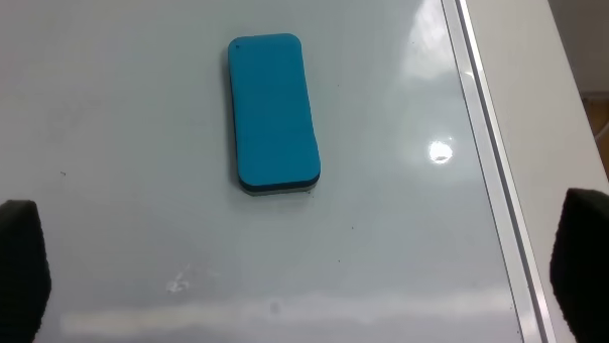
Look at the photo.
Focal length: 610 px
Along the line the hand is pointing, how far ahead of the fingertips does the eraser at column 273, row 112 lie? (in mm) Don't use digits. two hundred ninety-five millimetres
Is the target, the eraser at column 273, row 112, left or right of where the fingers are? left
